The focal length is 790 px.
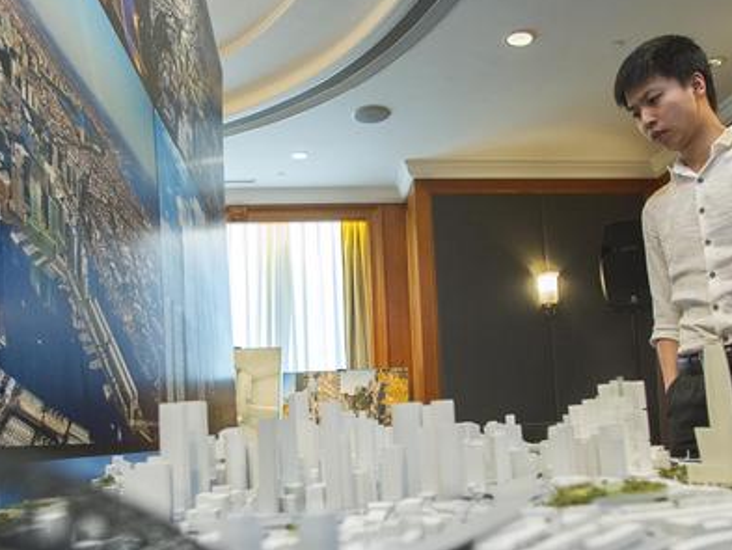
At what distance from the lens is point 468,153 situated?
5.86m

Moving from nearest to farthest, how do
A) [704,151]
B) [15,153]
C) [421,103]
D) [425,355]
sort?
1. [15,153]
2. [704,151]
3. [421,103]
4. [425,355]

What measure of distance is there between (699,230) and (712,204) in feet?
0.23

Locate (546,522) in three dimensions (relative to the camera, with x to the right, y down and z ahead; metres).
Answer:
(0.15, 0.20, 0.64)

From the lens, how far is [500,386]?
230 inches

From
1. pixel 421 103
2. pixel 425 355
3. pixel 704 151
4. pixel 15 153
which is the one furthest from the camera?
pixel 425 355

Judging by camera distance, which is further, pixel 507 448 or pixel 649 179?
pixel 649 179

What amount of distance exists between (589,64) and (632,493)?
4.01 metres

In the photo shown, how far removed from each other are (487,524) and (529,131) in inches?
201

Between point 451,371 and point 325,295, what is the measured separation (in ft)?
4.52

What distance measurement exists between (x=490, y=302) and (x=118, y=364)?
491cm

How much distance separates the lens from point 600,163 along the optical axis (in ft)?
20.0

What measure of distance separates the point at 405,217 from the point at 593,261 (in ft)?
5.21

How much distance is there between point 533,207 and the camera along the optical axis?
6.11 meters

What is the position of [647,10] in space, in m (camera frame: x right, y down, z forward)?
(1.39, -1.30, 3.85)

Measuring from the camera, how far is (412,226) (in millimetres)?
6216

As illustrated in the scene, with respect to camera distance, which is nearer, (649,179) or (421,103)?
(421,103)

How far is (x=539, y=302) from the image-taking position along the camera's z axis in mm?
5960

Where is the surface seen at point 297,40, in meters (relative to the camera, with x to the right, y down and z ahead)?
(-0.37, -1.25, 4.22)

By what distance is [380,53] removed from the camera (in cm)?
418

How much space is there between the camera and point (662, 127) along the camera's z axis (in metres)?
1.67

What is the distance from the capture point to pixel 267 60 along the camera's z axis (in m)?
4.44

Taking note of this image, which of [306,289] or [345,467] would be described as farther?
[306,289]
